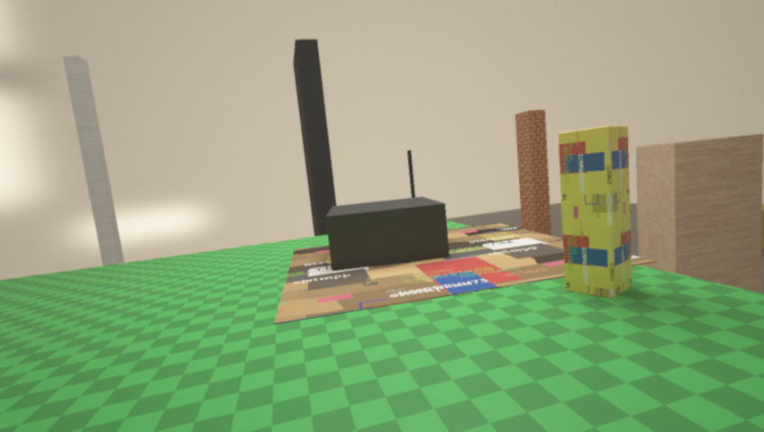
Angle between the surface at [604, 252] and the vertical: 0 degrees
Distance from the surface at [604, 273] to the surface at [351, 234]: 30.1 centimeters
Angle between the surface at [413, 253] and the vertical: 0 degrees
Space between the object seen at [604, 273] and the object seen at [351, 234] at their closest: 18.2 centimeters
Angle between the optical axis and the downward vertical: 83 degrees
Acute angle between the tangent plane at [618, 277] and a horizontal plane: 90 degrees
